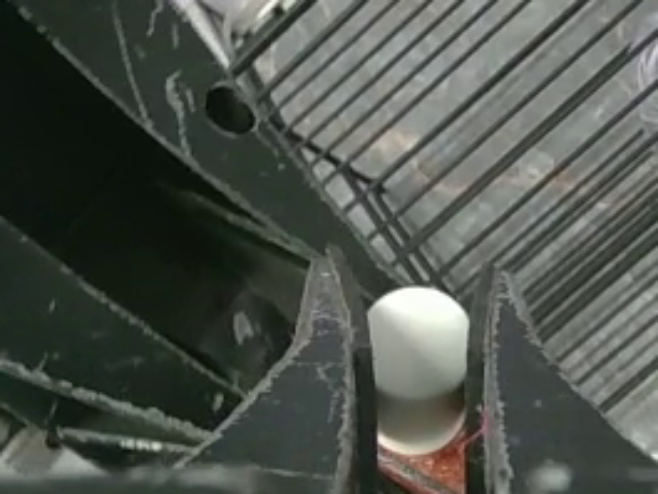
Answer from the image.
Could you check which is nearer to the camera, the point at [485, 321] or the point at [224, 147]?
The point at [485, 321].

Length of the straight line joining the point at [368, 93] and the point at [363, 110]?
1.2 centimeters.

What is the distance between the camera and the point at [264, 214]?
16.3 centimeters.

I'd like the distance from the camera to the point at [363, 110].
61.6 centimeters.

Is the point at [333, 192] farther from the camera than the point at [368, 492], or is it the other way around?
The point at [333, 192].

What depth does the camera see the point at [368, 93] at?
61.7 centimeters.

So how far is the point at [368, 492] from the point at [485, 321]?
4.9 centimeters.

